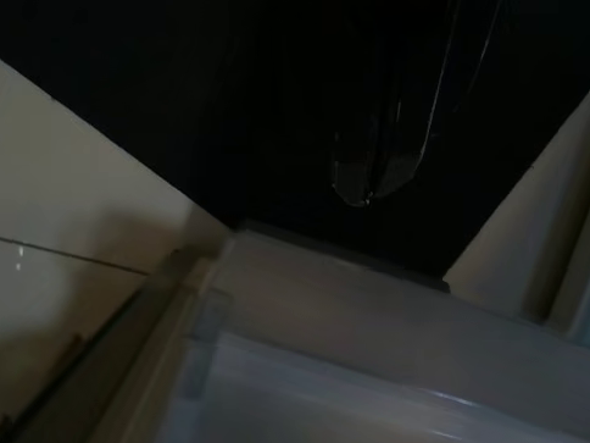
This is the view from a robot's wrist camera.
camera to the spot at pixel [332, 377] distance pls
Give it in mm.
387 millimeters

What's the distance to the spot at pixel [137, 138] from the camera position (mm)?
647 millimeters

Judging from the image, how far is the spot at pixel [482, 215] from the spot at pixel [137, 138] (mm)?
509 millimeters

The spot at pixel [73, 176] — depth (mm)?
652 millimeters

Range to the spot at pixel [482, 215] (mm)?
730 millimeters

